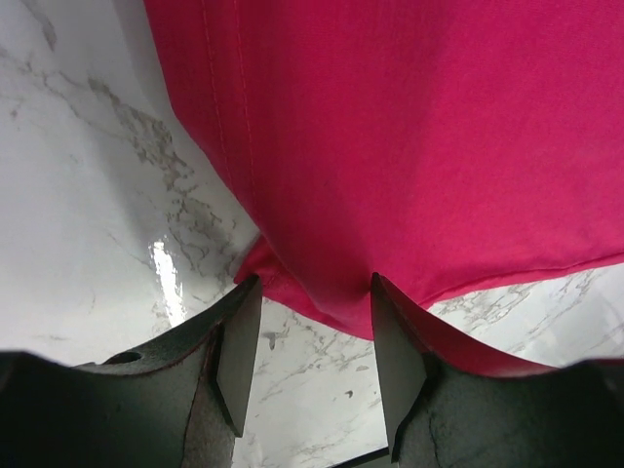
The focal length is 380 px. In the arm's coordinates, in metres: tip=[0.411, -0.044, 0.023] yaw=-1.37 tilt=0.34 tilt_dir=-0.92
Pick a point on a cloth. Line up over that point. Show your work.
Cloth: pixel (430, 143)
Where the gripper would land: (307, 269)
Offset right in the image ≈ 0.048 m
Offset up in the image ≈ 0.046 m
Image right, in the arm's axes = (cos(yaw), sin(yaw)) = (cos(-1.37), sin(-1.37)) = (0.199, -0.980)
Image up, in the arm's axes = (-sin(yaw), cos(yaw)) = (0.980, 0.199)
Move = offset right × image right + offset up × image up = 0.048 × (0.199, -0.980) + 0.046 × (0.980, 0.199) = (0.055, -0.038) m
Goal = tip + move = (0.411, -0.044) + (0.055, -0.038) = (0.466, -0.082) m
Length of the move = √(0.055² + (-0.038)²) = 0.067 m
Lined up already (within 0.02 m)? 0.067 ≥ 0.02, so no
